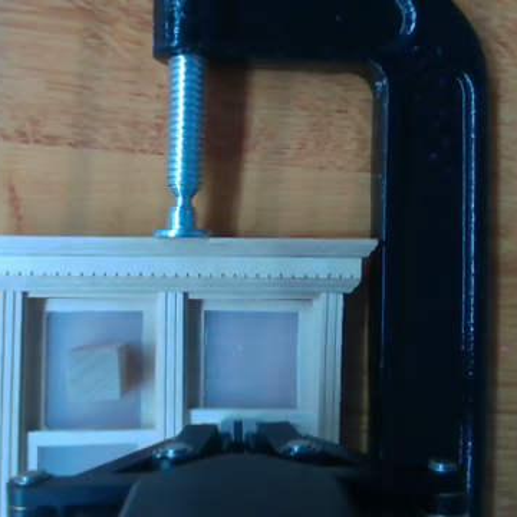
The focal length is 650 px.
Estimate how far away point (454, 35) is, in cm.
26.3
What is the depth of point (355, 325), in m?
0.27
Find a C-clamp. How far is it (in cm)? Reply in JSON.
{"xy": [432, 216], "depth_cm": 26.4}
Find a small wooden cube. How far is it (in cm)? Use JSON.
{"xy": [96, 376], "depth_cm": 25.1}
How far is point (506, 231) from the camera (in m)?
0.28
